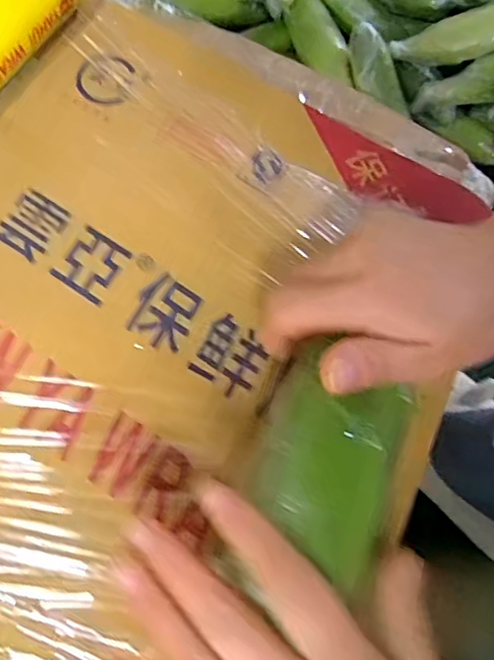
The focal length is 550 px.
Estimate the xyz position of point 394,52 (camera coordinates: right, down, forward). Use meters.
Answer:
(0.175, -0.326, 0.624)

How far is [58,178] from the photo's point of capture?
325 millimetres

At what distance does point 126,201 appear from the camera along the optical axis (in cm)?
33.3

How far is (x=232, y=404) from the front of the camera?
326 mm

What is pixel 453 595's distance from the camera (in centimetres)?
61.4

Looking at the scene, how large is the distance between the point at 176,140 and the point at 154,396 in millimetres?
164

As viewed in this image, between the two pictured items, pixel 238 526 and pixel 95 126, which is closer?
pixel 238 526

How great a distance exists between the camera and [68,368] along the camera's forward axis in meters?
0.308

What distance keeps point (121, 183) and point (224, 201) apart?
0.068 m

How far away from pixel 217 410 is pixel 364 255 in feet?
0.385

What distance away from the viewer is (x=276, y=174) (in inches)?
14.21

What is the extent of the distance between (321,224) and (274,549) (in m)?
0.187

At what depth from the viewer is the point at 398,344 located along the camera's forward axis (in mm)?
266

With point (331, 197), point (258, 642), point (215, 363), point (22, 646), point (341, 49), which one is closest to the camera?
point (258, 642)

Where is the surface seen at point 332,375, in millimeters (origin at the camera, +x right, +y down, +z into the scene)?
(33, 15, 247)

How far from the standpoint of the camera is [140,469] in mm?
307

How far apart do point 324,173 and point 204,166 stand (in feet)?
0.267

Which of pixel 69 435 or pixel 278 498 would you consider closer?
pixel 278 498

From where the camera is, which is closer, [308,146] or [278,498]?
[278,498]

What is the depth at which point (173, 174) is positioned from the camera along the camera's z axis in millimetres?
344

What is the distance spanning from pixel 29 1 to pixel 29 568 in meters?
0.352

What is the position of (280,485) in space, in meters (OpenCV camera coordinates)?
(0.012, 0.062, 0.268)

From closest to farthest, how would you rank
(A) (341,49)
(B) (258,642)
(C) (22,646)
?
(B) (258,642) → (C) (22,646) → (A) (341,49)
